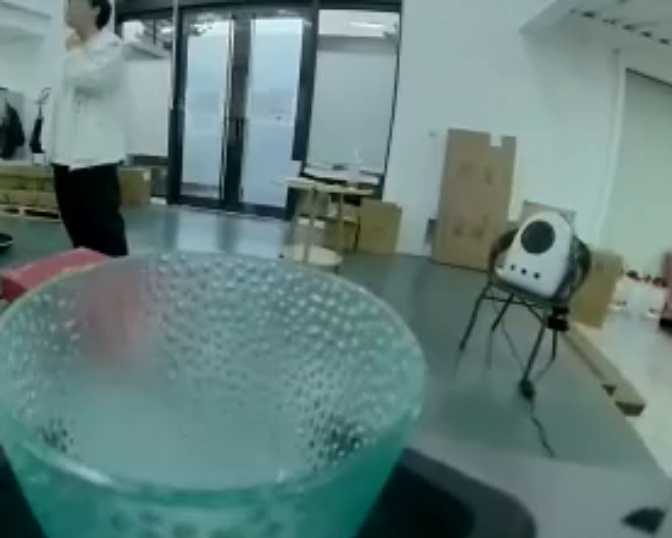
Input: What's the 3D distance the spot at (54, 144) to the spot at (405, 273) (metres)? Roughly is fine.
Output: approx. 2.8 metres
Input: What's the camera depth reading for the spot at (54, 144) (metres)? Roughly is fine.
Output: approx. 1.4 metres
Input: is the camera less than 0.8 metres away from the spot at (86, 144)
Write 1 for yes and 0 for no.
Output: 0
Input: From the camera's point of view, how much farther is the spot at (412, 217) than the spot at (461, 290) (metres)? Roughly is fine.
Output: approx. 0.8 metres
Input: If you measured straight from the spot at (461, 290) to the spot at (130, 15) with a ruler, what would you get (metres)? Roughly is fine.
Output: approx. 4.8 metres
